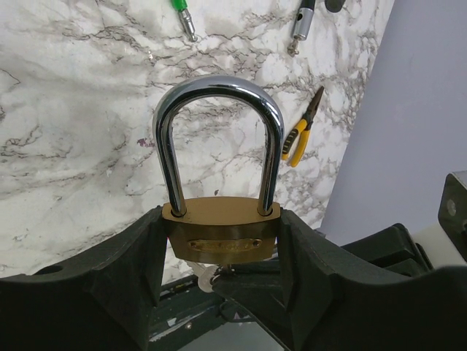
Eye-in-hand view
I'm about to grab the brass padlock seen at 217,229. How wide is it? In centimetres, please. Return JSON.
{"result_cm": 4.9}

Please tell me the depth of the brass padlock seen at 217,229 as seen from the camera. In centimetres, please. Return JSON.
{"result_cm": 13.0}

